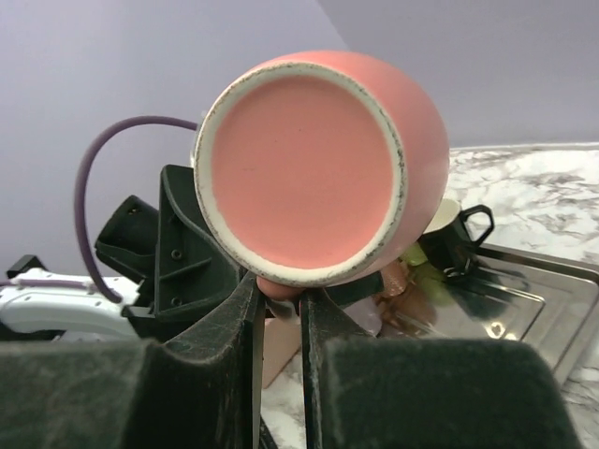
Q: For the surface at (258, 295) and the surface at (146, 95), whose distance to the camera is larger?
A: surface at (146, 95)
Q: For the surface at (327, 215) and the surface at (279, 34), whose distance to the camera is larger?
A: surface at (279, 34)
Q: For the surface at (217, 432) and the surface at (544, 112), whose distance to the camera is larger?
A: surface at (544, 112)
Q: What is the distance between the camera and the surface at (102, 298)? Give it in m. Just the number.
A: 0.378
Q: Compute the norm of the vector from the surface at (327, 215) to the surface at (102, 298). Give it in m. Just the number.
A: 0.364
